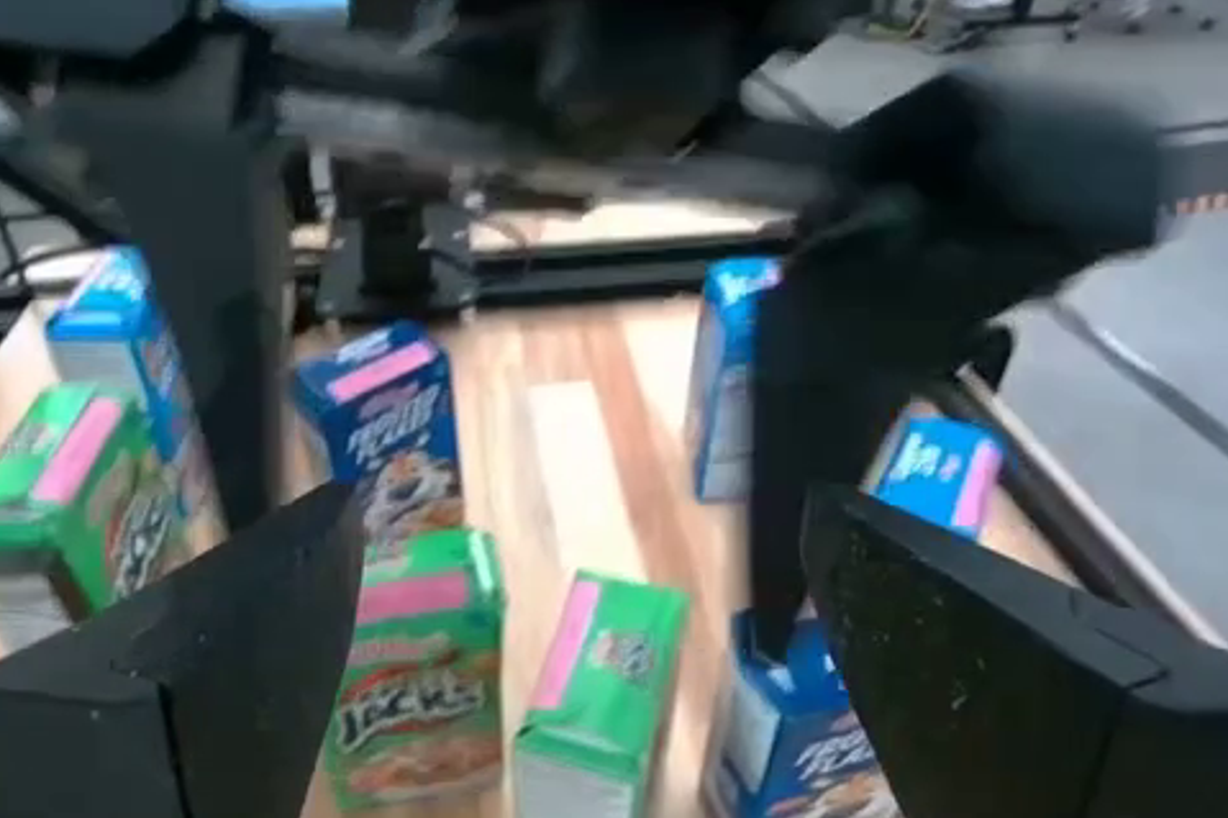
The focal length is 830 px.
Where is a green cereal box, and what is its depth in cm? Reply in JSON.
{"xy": [598, 706], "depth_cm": 25.5}
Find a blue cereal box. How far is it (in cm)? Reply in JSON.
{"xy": [378, 388], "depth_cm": 40.0}
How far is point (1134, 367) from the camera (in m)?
2.047
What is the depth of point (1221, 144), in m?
3.119
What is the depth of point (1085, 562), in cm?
43.4
